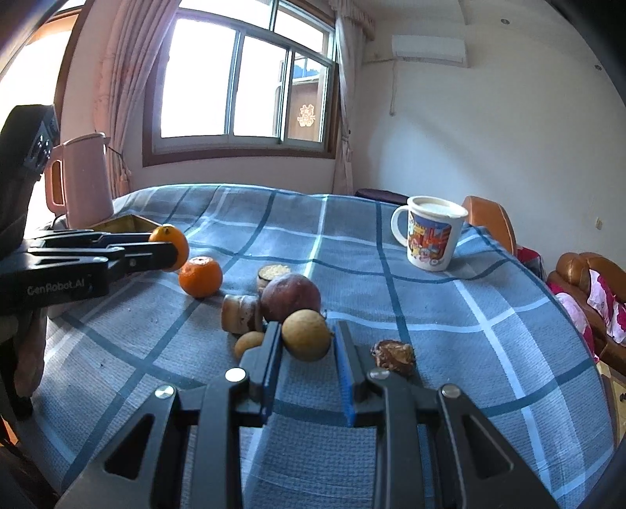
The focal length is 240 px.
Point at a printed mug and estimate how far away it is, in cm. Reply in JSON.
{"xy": [435, 219], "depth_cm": 29.1}
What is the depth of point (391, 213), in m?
0.43
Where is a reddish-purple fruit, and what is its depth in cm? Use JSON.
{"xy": [288, 294], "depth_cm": 18.2}
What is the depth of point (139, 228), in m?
0.34
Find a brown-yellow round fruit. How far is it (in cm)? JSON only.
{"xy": [307, 336], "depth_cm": 10.6}
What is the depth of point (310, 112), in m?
2.02
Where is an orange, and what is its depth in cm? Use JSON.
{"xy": [200, 276], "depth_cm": 22.0}
